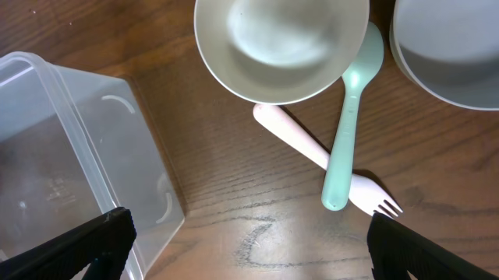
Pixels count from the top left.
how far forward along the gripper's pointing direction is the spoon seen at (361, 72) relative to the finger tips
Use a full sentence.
The axial distance from the jaws to the spoon seen at (361, 72) is 136 mm.
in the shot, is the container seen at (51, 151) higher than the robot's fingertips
Yes.
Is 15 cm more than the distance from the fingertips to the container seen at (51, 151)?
No
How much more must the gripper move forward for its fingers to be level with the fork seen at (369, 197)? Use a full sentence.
The fingertips would come level with the fork seen at (369, 197) after a forward move of 105 mm.
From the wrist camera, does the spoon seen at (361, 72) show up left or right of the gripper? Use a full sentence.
Relative to the end effector, the spoon seen at (361, 72) falls on the right.
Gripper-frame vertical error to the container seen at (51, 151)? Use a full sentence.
The up/down offset of the container seen at (51, 151) from the tool axis, in the gripper's own frame, is 60 mm down.
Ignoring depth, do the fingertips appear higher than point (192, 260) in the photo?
Yes.
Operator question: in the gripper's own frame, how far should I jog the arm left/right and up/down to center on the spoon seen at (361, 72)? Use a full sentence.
Aligning the claw with the spoon seen at (361, 72) in the end effector's frame takes 91 mm right and 35 mm up.
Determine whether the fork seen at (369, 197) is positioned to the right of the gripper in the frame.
Yes
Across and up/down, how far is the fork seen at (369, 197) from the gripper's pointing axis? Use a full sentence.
To line the gripper up with the fork seen at (369, 197) in its own frame, it should move 105 mm right and 65 mm down.
